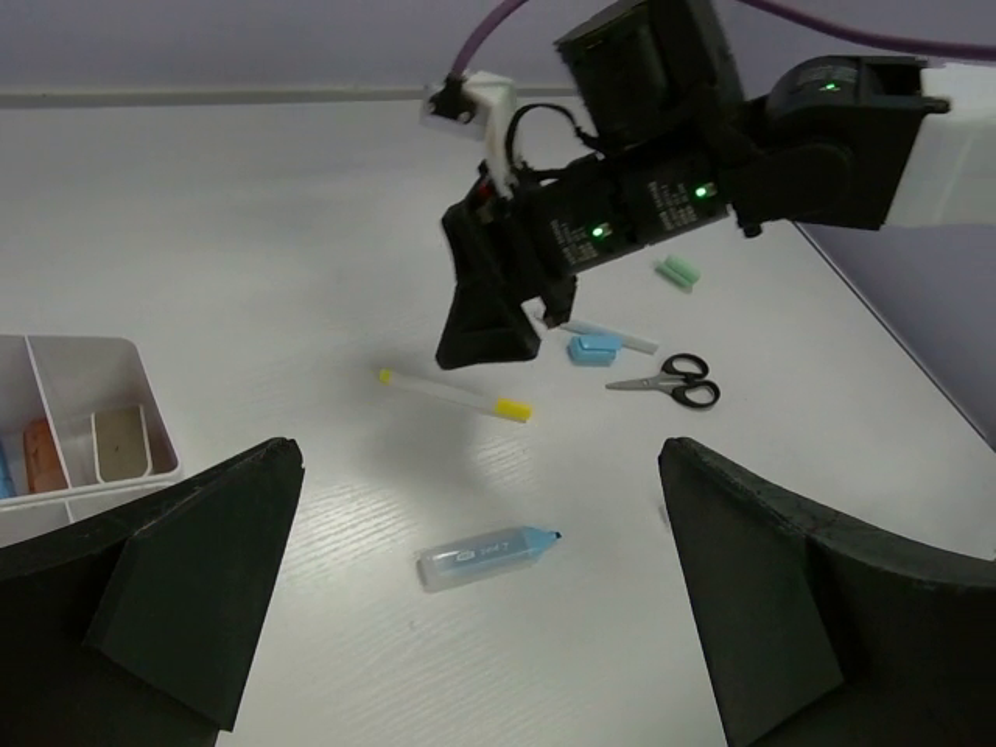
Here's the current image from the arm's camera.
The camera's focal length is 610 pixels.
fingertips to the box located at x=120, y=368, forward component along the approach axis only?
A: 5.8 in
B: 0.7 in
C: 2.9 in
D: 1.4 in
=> A: 5.8 in
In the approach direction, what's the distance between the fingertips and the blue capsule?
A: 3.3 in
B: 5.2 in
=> A: 3.3 in
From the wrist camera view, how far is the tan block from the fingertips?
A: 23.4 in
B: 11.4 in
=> B: 11.4 in
